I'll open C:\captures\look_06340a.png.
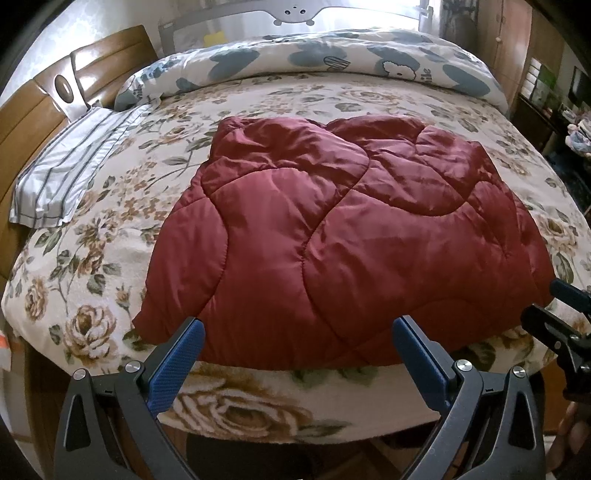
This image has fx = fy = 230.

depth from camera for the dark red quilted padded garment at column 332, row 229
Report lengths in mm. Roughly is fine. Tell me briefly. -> Somewhere near 182mm.
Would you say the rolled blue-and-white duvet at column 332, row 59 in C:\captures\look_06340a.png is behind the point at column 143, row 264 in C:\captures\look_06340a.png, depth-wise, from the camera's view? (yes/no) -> Yes.
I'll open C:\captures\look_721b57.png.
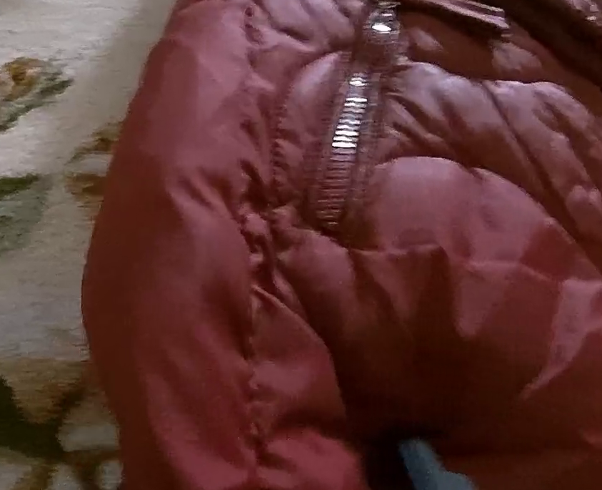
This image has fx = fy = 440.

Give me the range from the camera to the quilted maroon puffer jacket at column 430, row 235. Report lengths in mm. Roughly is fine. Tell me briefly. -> Its depth is about 113mm.
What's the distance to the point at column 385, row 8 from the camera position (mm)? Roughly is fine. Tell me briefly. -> Around 186mm.
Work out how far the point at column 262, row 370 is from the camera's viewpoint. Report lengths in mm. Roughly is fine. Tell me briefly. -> Its depth is about 85mm.
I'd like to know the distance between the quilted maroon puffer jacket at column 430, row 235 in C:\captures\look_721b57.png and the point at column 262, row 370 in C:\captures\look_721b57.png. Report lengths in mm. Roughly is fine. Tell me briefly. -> Close to 57mm.
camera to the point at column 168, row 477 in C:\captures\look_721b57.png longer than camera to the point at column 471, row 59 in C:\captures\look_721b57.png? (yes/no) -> No.
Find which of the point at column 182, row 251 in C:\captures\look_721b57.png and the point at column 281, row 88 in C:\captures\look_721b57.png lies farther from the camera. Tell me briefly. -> The point at column 281, row 88 in C:\captures\look_721b57.png is farther.
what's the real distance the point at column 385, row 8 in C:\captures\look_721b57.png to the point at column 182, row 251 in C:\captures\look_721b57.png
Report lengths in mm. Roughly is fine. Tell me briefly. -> Roughly 165mm in a straight line.
